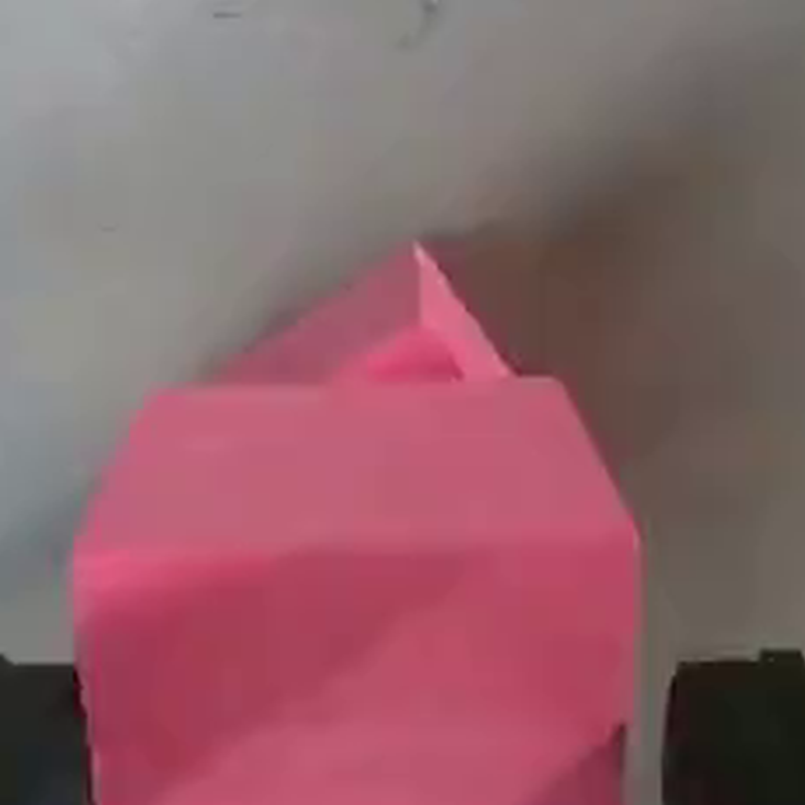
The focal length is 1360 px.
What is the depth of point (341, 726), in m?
0.142
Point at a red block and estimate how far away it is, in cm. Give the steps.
Pixel: (351, 600)
Endpoints: (90, 713), (631, 677)
Span in the image = √((631 - 90)² + (713 - 677)²) = 542 px
Actual span ≈ 5.7 cm
Depth = focal length × actual span / span in the image = 1360 × 5.7 / 542 = 14.3 cm
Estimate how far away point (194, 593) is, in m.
0.138
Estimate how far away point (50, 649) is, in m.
0.274
